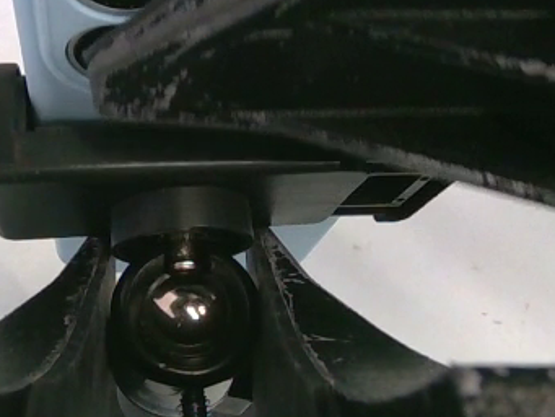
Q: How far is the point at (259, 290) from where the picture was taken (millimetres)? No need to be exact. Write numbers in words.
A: one hundred eleven millimetres
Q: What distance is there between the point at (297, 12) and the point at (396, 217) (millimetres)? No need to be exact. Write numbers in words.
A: eighty-eight millimetres
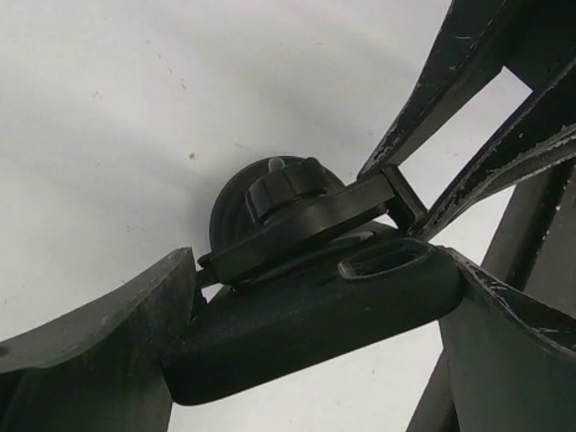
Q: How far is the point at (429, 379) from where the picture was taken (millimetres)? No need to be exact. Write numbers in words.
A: three hundred seventy-four millimetres
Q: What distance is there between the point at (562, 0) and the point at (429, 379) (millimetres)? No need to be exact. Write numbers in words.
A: three hundred nine millimetres
